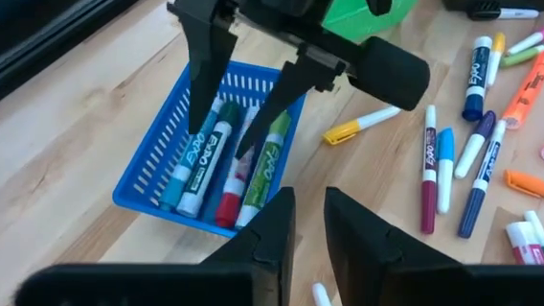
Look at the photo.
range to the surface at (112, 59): 37.5 centimeters
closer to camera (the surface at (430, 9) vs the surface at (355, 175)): The surface at (355, 175)
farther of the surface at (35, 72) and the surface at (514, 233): The surface at (35, 72)
